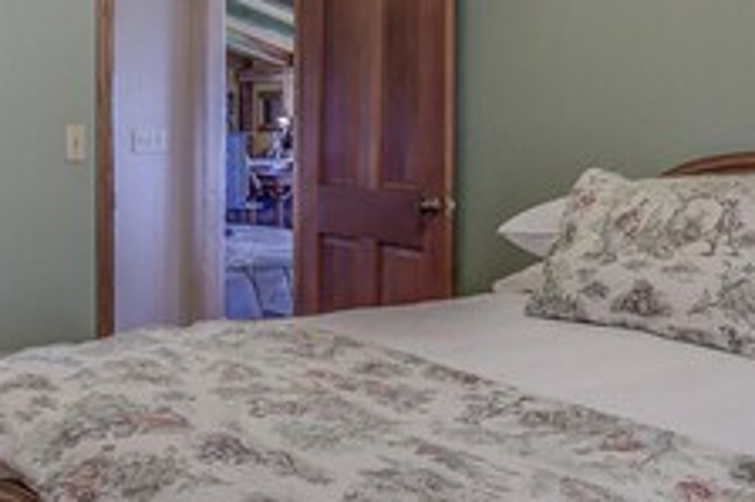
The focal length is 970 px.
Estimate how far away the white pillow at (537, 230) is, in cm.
258.2
